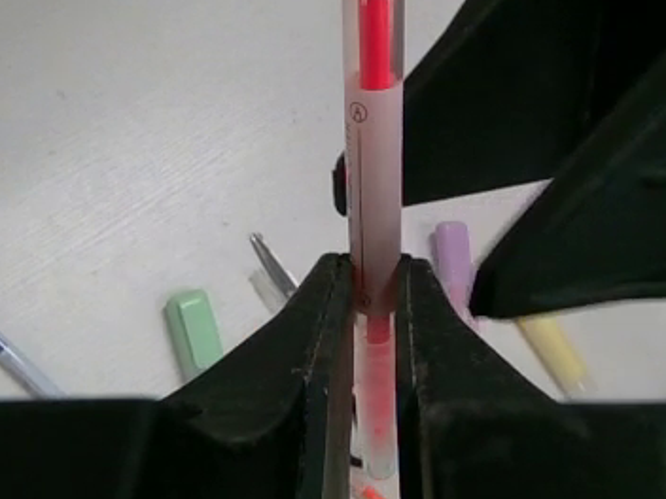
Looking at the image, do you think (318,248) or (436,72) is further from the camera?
(318,248)

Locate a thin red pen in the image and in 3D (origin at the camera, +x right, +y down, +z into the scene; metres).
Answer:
(375, 10), at (0.006, -0.036, 0.110)

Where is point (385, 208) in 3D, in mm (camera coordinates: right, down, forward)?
(9, -7, 131)

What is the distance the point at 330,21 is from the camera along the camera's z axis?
53.4cm

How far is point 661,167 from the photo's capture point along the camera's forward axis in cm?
12.6

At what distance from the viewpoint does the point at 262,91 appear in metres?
0.50

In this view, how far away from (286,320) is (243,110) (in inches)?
15.68

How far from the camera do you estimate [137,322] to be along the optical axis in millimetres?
431

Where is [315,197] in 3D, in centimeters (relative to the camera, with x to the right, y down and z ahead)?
(-1.1, -3.5, 49.1)

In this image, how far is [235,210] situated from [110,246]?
0.08 m

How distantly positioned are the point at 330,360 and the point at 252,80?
0.43 meters

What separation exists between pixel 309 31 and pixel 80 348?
0.26 meters

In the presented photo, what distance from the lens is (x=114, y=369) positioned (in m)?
0.42

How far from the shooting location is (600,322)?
1.808 feet

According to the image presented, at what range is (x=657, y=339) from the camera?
56.8cm

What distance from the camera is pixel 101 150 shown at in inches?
17.67

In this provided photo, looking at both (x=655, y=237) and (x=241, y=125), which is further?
(x=241, y=125)

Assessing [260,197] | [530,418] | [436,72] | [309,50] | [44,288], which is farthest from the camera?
[309,50]
